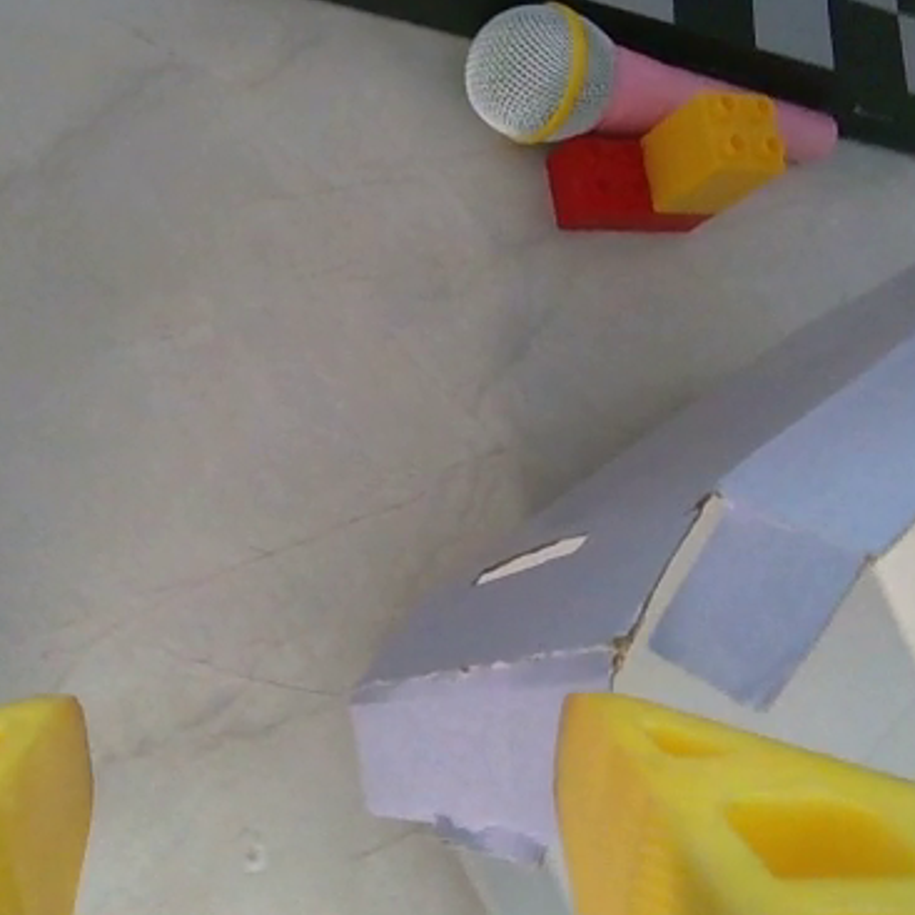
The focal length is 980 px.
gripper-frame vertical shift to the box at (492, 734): 7.6 cm down
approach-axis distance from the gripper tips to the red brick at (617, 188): 30.8 cm
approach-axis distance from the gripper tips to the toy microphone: 29.9 cm
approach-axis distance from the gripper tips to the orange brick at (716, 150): 28.6 cm
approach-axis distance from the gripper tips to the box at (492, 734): 7.5 cm
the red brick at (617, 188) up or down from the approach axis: Down
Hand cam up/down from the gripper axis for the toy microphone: Up
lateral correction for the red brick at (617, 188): 11.8 cm to the right
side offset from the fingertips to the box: 3.5 cm to the right
